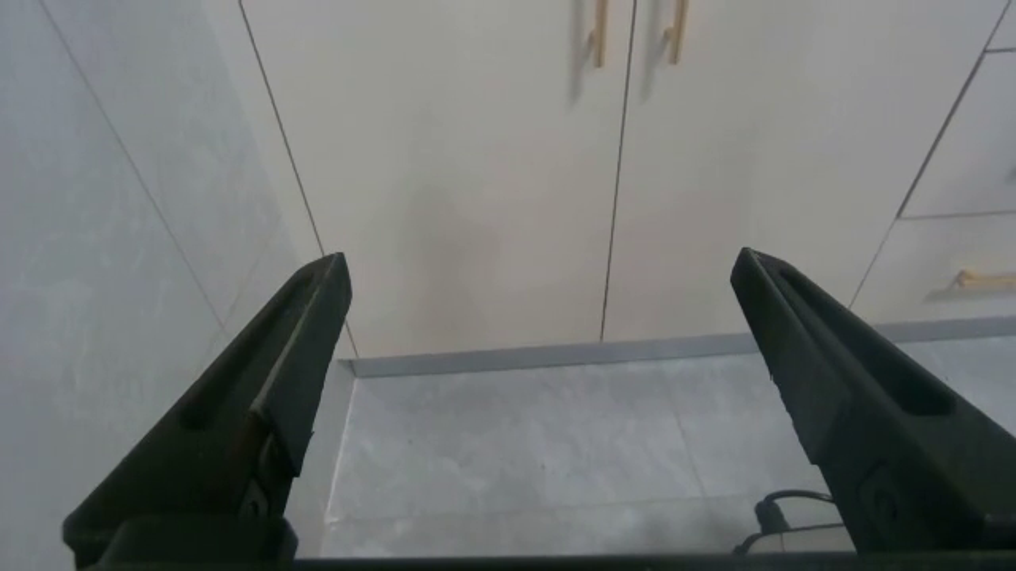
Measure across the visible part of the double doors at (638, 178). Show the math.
Real span ≈ 83.0 cm
Edge pixels: (300, 178), (912, 178)
Span in pixels = 912 - 300 = 612 px
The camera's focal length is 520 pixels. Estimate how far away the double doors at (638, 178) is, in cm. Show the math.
Depth = focal length · real span / span in pixels = 520 · 83.0 / 612 = 70.5 cm
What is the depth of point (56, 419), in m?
0.342
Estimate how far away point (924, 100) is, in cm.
64.0
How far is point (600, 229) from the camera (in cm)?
73.5
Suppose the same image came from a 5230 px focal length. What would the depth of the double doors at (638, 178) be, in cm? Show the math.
Depth = focal length · real span / span in pixels = 5230 · 83.0 / 612 = 709.3 cm
